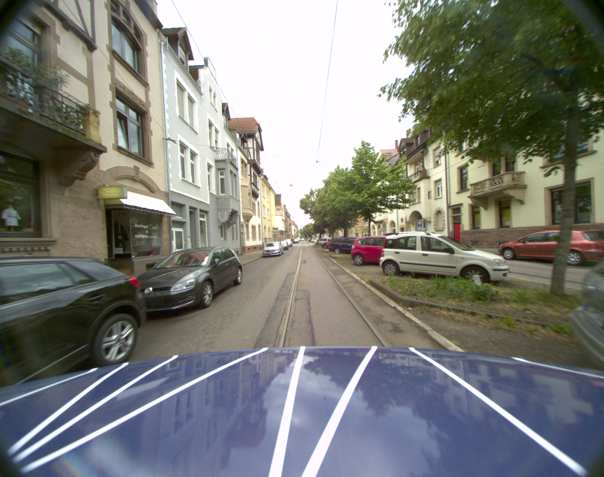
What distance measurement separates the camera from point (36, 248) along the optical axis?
5.11 meters

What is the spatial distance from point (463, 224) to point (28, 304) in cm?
2573

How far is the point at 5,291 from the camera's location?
203 cm

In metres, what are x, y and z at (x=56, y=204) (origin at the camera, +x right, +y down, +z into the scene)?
(-6.54, -0.97, 5.63)

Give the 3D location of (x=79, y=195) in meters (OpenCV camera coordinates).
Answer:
(-6.56, -1.34, 6.22)

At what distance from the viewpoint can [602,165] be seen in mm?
10713

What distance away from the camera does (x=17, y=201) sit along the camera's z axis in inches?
256

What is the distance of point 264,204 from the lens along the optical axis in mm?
36989

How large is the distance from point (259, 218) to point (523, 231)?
92.9 feet

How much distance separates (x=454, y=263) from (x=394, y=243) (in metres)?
1.80

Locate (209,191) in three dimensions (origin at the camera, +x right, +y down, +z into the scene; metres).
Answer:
(-7.08, -3.71, 16.03)

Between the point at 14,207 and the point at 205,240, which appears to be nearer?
the point at 14,207

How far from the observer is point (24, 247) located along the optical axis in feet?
15.9

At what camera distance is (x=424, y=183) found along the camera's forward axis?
993 inches

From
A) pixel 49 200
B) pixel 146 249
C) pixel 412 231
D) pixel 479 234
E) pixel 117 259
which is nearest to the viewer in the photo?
pixel 49 200

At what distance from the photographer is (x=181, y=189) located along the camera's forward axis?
11869 mm

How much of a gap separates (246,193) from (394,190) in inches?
656

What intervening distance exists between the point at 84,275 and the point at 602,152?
20181mm

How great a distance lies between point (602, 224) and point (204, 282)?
18.6 meters

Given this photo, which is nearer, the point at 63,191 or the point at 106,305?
the point at 106,305

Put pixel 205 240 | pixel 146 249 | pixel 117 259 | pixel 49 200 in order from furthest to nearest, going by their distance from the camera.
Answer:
pixel 205 240, pixel 146 249, pixel 117 259, pixel 49 200

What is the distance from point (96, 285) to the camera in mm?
2799

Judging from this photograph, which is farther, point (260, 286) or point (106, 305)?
point (260, 286)
